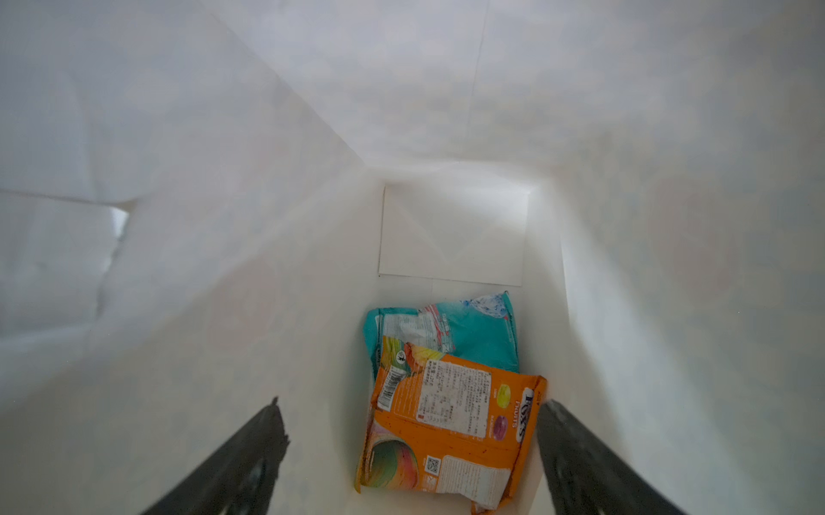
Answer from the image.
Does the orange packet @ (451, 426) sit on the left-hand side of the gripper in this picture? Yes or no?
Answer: no
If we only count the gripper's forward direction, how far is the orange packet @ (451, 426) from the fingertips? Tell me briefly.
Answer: Looking down the gripper's axis, the fingertips are behind the orange packet @ (451, 426) by 9.7 centimetres.
